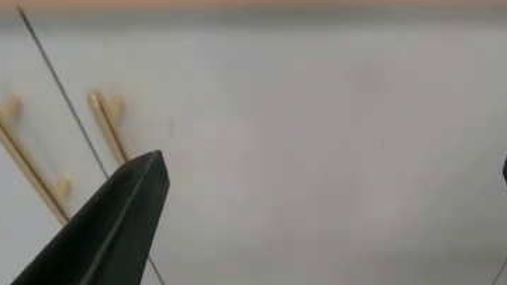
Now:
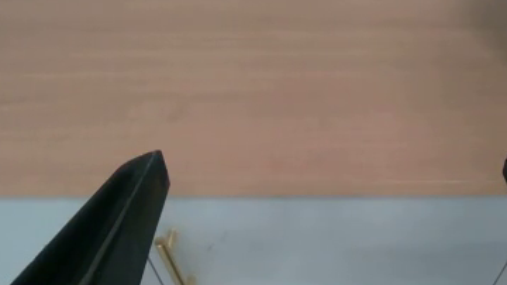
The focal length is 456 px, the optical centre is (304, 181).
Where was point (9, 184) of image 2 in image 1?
out of view
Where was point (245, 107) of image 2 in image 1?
out of view
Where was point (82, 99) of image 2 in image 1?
out of view
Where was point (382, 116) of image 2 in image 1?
out of view
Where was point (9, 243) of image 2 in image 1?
out of view
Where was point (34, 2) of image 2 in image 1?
out of view
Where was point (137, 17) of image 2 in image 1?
out of view
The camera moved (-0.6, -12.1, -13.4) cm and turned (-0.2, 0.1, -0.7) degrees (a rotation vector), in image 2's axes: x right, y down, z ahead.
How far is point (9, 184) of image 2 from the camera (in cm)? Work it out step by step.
Match in image 1: out of view, so can't triangulate
Estimated depth ≈ 37.5 cm
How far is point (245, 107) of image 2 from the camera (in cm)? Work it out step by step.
Match in image 1: out of view, so can't triangulate
Estimated depth ≈ 43.1 cm
